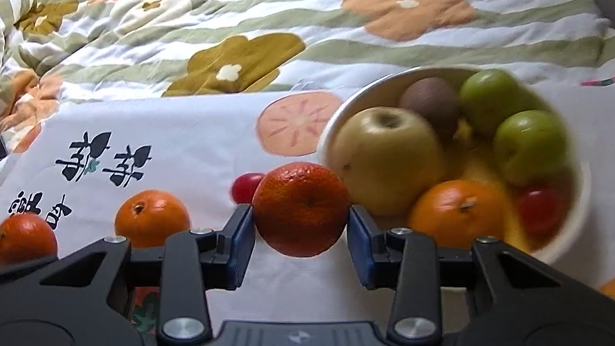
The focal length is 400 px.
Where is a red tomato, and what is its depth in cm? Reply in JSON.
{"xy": [540, 205], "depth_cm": 21.8}
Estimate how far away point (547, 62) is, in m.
0.606
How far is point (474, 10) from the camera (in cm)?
77.7
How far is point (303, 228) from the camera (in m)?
0.129
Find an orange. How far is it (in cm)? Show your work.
Location: (302, 205)
Endpoints: (288, 255), (311, 163)
Span in pixels = √((311 - 288)² + (255 - 163)²) = 95 px
Physical span ≈ 3.3 cm
Depth = focal length × physical span / span in pixels = 400 × 3.3 / 95 = 13.9 cm
